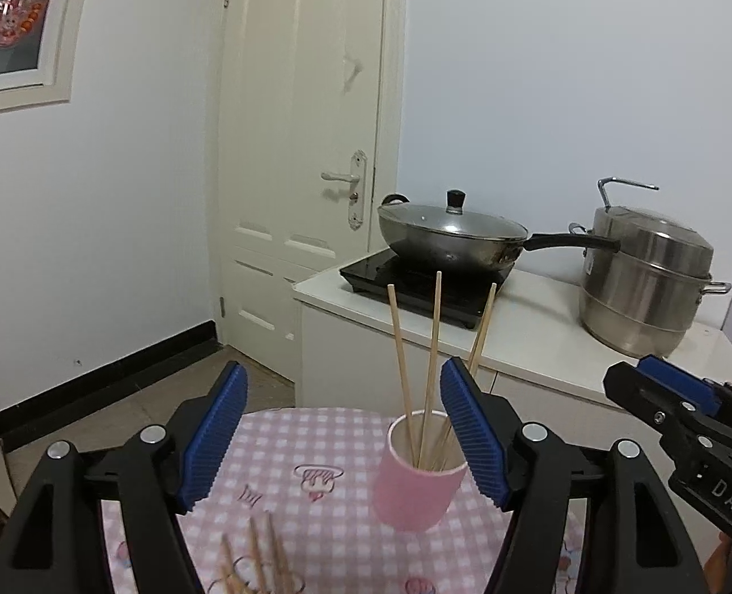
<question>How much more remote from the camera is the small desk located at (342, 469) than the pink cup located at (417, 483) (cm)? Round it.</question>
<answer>11</answer>
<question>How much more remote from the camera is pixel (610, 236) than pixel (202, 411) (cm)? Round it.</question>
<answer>42</answer>
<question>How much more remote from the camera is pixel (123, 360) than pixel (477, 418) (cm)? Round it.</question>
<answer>125</answer>
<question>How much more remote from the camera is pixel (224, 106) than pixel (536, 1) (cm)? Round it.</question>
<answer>68</answer>
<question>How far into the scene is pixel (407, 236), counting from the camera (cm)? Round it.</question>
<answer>63</answer>
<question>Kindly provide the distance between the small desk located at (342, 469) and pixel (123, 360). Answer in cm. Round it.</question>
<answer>147</answer>
